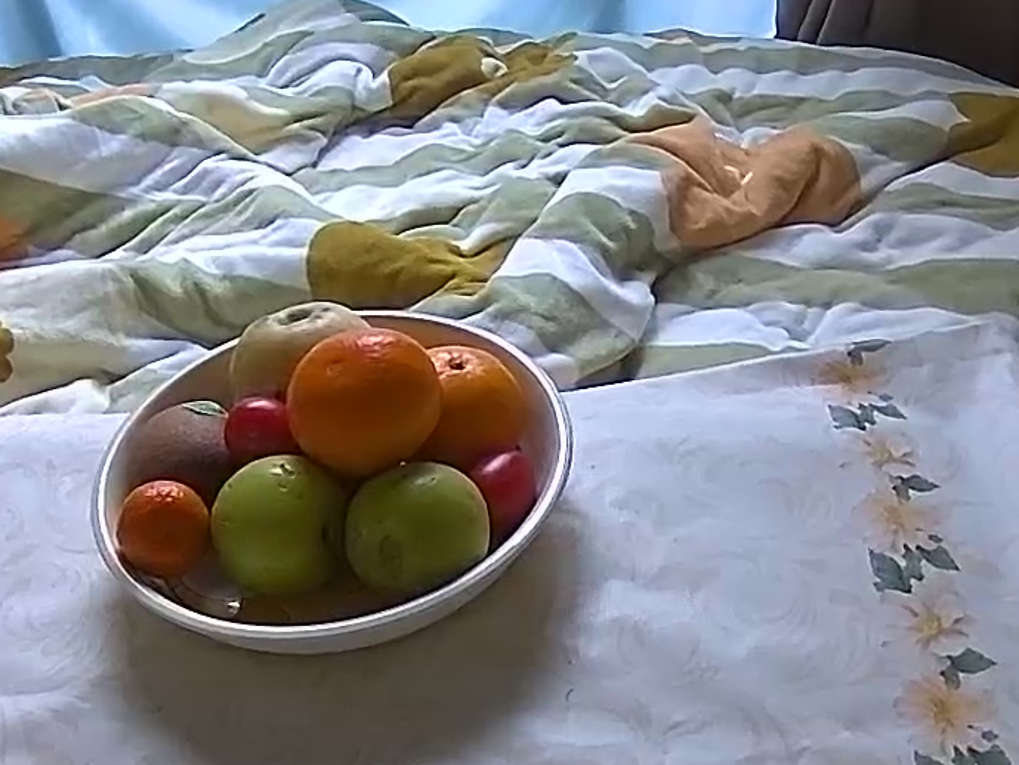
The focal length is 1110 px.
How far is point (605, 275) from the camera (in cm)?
85.0
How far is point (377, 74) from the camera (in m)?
1.21
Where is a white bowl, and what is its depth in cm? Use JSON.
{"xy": [204, 605], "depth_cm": 40.7}
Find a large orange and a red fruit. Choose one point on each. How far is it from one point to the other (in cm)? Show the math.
Large orange: at (360, 398), depth ~ 39.2 cm
Red fruit: at (508, 486), depth ~ 42.7 cm
Offset across the image ~ 6.0 cm
Depth offset = 42.7 - 39.2 = 3.5 cm
Total distance = sqrt(offset across the image**2 + depth offset**2) = sqrt(6.0**2 + 3.5**2) = 6.9 cm
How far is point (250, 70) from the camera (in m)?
1.22
